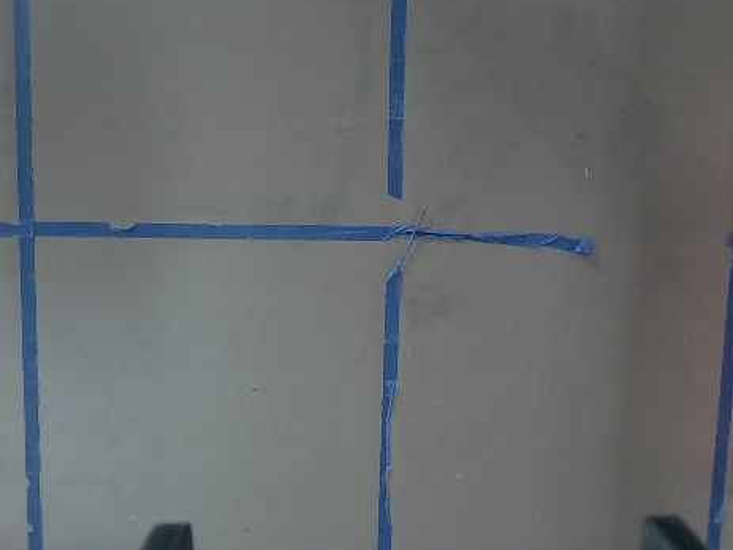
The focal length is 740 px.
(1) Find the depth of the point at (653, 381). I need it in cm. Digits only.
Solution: 51.1
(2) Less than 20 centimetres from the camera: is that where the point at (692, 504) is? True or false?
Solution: False
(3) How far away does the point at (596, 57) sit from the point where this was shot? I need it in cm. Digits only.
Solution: 48.3
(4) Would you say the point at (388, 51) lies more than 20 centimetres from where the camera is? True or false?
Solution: True
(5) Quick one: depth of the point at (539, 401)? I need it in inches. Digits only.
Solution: 20.1
